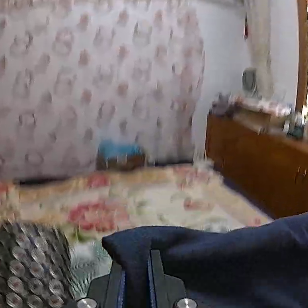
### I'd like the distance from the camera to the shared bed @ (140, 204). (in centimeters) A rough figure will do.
111

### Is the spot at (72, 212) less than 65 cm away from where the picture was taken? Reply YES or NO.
NO

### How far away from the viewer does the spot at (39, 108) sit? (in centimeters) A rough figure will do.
172

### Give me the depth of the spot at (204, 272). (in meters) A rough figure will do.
0.14

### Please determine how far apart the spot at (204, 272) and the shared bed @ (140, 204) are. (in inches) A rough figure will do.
39

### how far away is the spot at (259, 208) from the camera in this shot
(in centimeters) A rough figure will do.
110

